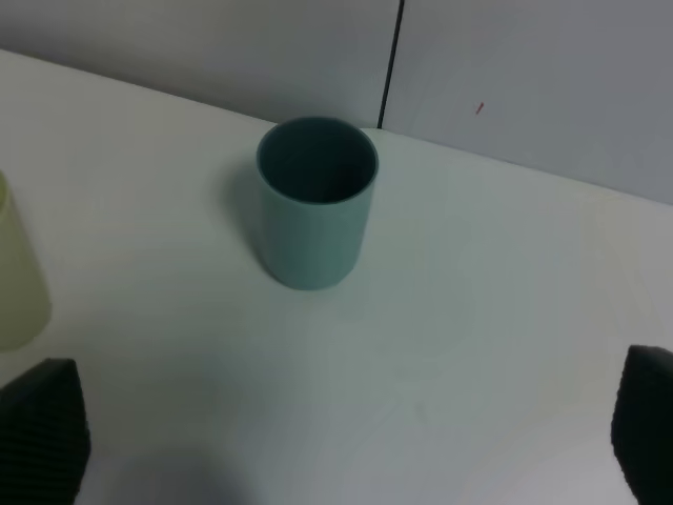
How far from the camera would you say the teal cup is? No need to be exact.

42 centimetres

Can I get the width of the teal cup? No need to be exact.

6 centimetres

Length of the teal cup (longest side)? No need to be exact.

11 centimetres

